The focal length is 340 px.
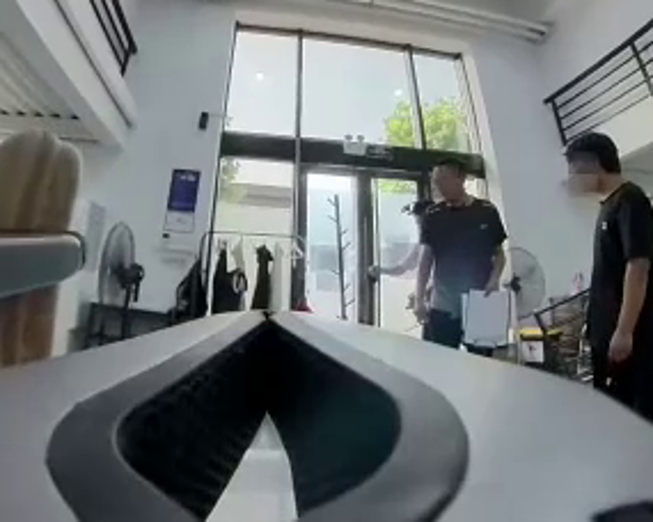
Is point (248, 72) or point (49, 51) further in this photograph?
point (248, 72)

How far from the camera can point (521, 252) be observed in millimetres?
3865

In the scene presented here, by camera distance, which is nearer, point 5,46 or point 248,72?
point 5,46

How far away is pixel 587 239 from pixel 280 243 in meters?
4.077

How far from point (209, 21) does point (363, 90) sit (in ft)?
7.175

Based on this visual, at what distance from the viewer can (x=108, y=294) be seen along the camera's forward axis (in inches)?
99.57

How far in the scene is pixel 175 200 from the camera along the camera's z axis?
3229 mm

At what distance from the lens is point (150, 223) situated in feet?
10.342

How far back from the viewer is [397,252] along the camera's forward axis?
404.7cm

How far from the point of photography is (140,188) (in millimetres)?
3133

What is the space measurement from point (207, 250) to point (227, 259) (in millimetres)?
291

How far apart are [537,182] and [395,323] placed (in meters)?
2.558

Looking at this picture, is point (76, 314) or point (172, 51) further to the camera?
point (172, 51)

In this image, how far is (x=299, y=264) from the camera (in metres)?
3.695

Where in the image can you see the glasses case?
(24, 209)

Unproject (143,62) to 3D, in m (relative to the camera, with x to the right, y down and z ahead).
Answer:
(-2.112, -2.172, 3.153)

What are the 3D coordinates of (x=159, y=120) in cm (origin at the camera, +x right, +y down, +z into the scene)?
(-179.2, -142.8, 320.2)

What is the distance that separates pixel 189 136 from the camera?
10.778 feet
